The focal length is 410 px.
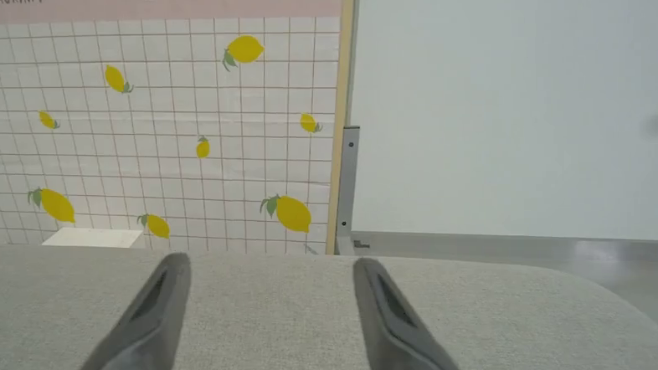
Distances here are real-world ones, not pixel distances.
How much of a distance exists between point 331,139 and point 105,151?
51.7 cm

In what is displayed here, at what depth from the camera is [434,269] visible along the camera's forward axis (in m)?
0.468

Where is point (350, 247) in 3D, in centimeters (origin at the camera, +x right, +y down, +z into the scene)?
(5.5, 16.3, 108.8)

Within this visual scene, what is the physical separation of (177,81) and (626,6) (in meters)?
0.958

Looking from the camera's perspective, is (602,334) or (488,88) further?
(488,88)

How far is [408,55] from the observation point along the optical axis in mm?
1012

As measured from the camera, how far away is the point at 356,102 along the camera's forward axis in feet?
3.417

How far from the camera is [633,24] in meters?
1.014

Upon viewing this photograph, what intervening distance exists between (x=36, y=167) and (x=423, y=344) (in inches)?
43.31

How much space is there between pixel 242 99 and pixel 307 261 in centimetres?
52.7

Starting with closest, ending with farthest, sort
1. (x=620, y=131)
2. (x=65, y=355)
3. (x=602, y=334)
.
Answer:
1. (x=65, y=355)
2. (x=602, y=334)
3. (x=620, y=131)

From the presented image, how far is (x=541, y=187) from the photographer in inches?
44.73

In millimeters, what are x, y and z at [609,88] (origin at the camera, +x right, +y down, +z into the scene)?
(624, -212, 1059)

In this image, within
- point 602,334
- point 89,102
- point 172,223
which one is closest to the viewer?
point 602,334

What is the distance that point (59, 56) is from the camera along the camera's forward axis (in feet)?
2.719

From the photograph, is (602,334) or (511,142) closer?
(602,334)

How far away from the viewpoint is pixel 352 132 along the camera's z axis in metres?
1.050

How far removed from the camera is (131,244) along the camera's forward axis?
2.991 ft

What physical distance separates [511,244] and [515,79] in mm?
441

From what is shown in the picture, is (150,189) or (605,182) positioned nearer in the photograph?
(150,189)

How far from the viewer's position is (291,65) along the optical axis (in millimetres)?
868

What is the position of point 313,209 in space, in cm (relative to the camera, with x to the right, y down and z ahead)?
(-3.5, 5.9, 97.4)

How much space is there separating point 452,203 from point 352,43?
19.59 inches
